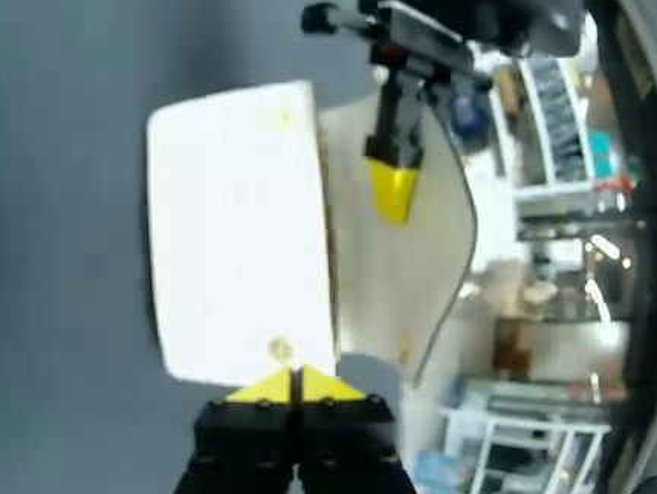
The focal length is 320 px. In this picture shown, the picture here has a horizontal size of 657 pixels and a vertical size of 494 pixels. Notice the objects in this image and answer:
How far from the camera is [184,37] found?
0.251m

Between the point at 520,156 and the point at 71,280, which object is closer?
the point at 71,280

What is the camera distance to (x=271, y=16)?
34.3 cm

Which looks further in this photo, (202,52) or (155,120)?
(202,52)

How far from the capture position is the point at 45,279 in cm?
16.3

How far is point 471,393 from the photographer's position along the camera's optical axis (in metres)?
3.240

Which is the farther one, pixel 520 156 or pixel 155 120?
pixel 520 156

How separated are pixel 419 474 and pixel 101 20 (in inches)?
148.43

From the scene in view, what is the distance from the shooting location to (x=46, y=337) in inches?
6.27

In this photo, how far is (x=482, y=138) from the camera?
108.91 inches

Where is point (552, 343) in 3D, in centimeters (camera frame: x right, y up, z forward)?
(307.8, -129.3, 352.3)

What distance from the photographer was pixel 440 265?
168 millimetres

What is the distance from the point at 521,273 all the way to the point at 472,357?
125.6 centimetres

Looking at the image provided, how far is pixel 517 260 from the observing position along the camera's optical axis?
375.1 centimetres

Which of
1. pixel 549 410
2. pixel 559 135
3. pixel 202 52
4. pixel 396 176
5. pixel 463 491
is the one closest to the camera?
pixel 396 176

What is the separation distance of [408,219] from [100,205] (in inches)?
8.61

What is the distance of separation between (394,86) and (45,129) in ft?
0.794

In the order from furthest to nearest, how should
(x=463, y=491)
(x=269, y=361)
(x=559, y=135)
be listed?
(x=463, y=491) > (x=559, y=135) > (x=269, y=361)

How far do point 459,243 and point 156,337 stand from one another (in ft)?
0.758

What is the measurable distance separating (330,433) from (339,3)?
635 millimetres

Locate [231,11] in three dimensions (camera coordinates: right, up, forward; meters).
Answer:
(-0.106, 0.276, 0.295)

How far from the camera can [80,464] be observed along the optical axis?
0.517ft

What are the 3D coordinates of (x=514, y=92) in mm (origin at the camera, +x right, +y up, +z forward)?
(1698, 1353, 2332)
